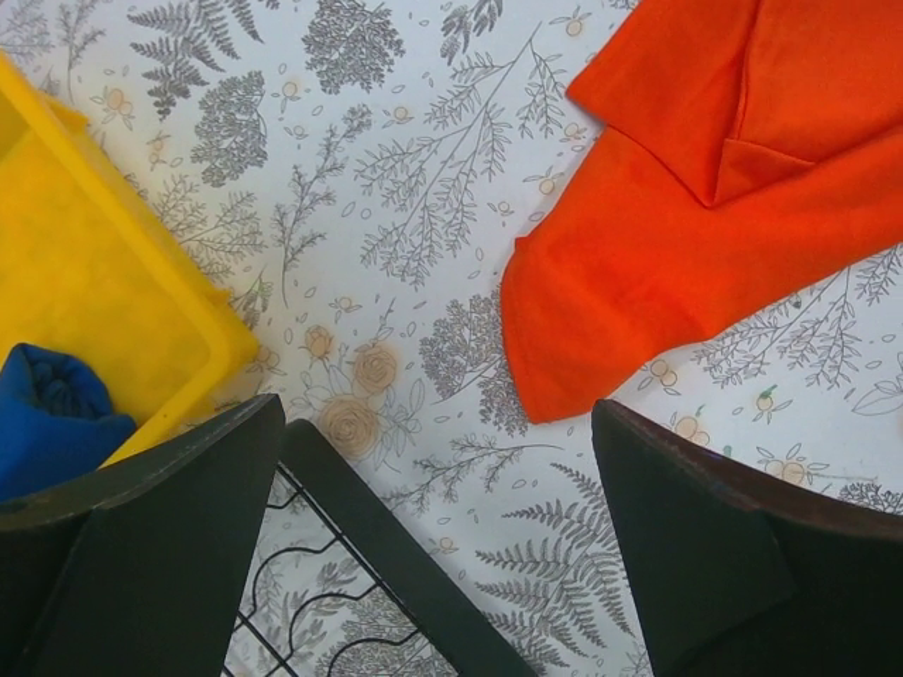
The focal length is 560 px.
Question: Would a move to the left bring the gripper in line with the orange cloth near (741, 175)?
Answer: no

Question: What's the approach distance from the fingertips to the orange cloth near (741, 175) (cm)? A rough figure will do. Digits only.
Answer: 15

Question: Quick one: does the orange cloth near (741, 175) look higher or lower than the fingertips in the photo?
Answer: higher

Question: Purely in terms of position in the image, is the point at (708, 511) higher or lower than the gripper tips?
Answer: lower

